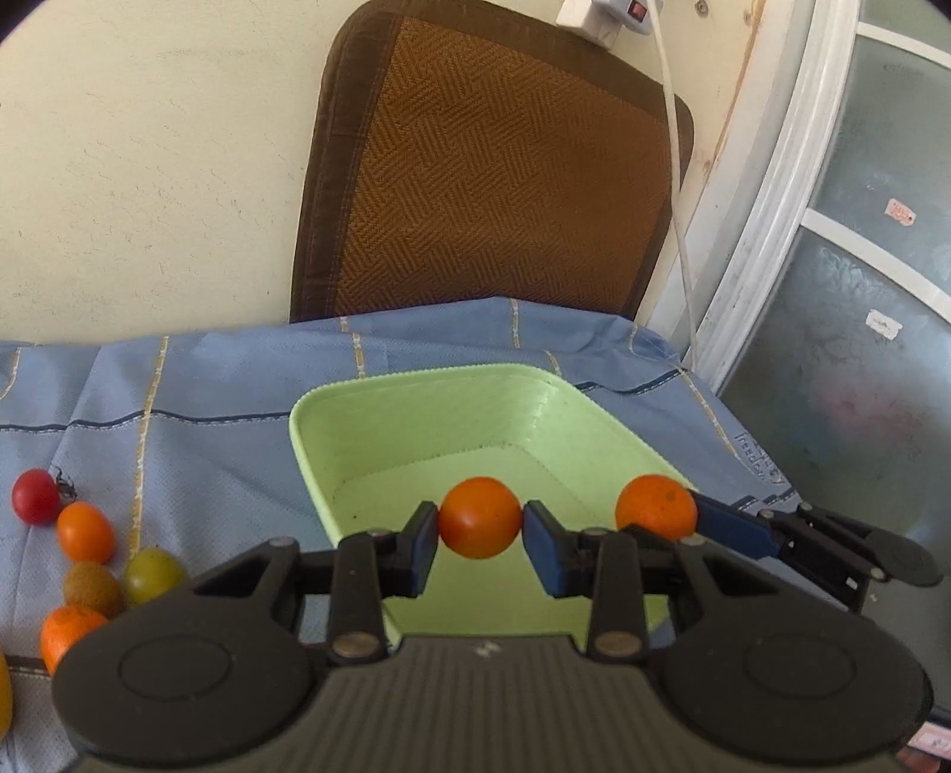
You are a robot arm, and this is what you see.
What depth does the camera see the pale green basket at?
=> Estimated at 24.7 cm.
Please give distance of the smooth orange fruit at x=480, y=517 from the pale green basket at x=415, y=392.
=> I'd say 11.9 cm.
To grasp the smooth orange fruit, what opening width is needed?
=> Somewhere near 2.9 cm.
